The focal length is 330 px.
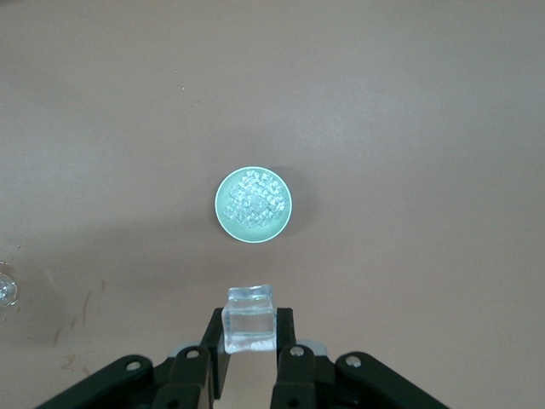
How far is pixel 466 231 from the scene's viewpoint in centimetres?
61.6

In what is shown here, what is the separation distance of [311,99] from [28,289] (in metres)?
0.68

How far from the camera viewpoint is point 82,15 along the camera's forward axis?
0.59 meters

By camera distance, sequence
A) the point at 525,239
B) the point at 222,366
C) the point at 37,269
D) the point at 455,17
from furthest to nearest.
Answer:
the point at 37,269, the point at 525,239, the point at 455,17, the point at 222,366

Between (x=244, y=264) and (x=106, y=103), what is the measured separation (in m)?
0.40

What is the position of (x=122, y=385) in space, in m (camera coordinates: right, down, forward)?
(-0.046, 0.055, 0.099)

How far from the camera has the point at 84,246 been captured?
0.65 metres

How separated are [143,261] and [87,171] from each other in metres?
0.20

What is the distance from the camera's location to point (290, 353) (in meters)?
0.12

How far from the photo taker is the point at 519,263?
2.034 ft

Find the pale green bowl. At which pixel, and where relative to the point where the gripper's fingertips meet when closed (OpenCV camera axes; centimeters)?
(223,222), offset (-8.0, -3.0, 42.5)

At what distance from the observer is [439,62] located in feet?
1.90

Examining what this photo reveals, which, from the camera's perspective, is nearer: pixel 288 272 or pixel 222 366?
pixel 222 366

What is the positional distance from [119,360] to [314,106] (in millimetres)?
555

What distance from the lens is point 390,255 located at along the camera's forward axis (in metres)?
0.63

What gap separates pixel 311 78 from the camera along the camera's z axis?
0.59 metres

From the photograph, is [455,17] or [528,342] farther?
[528,342]

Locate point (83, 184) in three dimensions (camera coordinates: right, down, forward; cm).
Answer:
(-37.0, -4.1, 63.2)
